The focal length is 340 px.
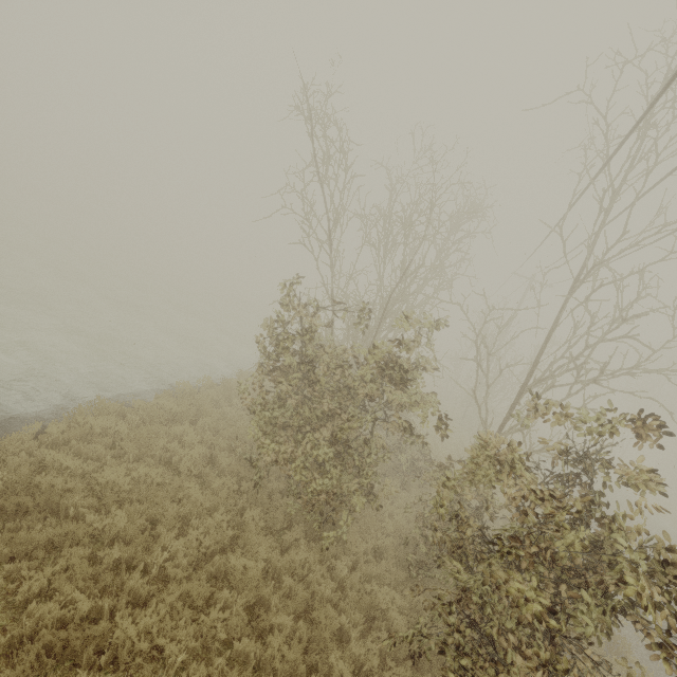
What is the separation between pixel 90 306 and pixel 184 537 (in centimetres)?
1777

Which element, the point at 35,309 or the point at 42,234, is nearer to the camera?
the point at 35,309

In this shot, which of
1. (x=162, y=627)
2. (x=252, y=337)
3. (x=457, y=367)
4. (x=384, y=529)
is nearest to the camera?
(x=162, y=627)

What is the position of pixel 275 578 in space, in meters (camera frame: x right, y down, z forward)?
(-1.27, 4.84, 6.84)

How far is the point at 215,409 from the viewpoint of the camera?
11797mm

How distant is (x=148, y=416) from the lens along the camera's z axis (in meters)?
9.69

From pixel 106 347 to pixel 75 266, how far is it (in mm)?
15783

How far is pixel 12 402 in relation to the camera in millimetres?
8750

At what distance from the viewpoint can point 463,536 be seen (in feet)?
17.4

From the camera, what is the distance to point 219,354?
1934 centimetres

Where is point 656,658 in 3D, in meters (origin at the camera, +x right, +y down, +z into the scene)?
(2.95, 2.97, 3.15)

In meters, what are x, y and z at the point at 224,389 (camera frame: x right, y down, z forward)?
(-4.58, 2.07, 13.63)

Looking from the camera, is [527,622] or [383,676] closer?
[527,622]

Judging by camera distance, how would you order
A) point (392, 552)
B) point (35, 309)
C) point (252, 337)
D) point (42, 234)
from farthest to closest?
point (42, 234)
point (252, 337)
point (35, 309)
point (392, 552)

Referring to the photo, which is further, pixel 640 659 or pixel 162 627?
pixel 640 659

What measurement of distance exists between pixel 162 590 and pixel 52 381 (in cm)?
809

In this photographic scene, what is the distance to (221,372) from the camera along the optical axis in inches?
645

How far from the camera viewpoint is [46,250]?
2652cm

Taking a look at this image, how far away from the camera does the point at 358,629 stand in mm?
6176

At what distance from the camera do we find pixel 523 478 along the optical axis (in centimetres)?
416

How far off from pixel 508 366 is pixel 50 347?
16175mm

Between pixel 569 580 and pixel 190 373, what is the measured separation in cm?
1437
